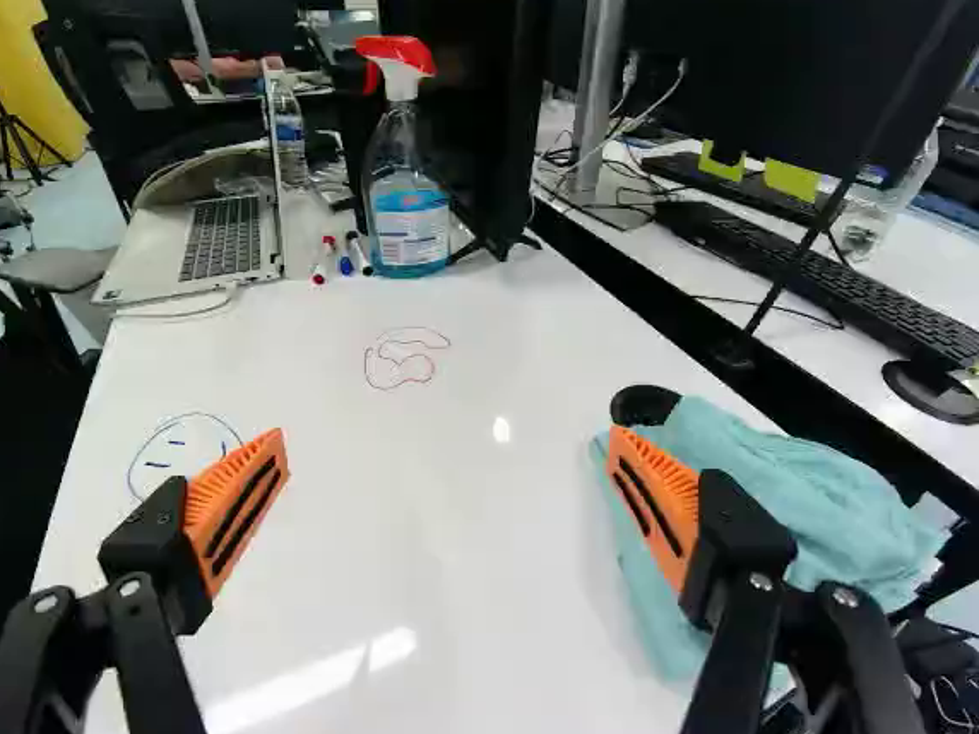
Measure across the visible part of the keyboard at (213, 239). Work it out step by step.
Physical span: about 10.9 cm
Opposite edges: (189, 239), (259, 239)
Span in pixels = 259 - 189 = 70 px
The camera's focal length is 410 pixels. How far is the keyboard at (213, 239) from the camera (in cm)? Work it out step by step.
Distance from the camera = focal length * physical span / span in pixels = 410 * 10.9 / 70 = 63.8 cm
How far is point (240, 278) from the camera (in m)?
0.545
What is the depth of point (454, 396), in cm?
40.4
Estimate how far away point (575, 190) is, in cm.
77.8
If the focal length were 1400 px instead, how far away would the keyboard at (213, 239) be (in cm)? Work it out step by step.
Distance from the camera = focal length * physical span / span in pixels = 1400 * 10.9 / 70 = 218.0 cm
